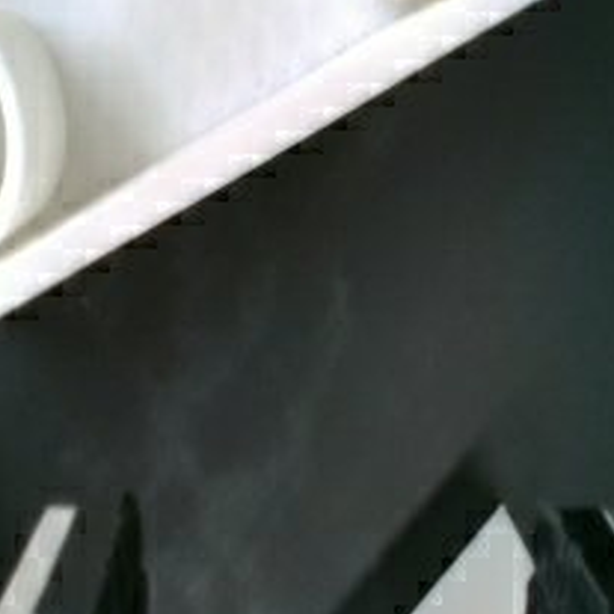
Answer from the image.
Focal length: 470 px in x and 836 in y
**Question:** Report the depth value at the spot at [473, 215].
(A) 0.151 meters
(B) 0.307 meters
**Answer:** A

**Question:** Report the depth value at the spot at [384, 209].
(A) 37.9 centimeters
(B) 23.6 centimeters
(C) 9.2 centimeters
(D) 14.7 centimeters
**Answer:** D

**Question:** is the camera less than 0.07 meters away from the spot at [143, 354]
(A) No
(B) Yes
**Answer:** A

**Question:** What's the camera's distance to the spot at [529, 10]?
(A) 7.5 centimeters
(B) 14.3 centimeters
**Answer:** B

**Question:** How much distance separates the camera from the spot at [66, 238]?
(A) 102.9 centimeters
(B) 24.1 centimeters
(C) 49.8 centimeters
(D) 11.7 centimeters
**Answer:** D

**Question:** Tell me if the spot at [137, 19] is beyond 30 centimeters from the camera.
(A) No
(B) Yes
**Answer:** A

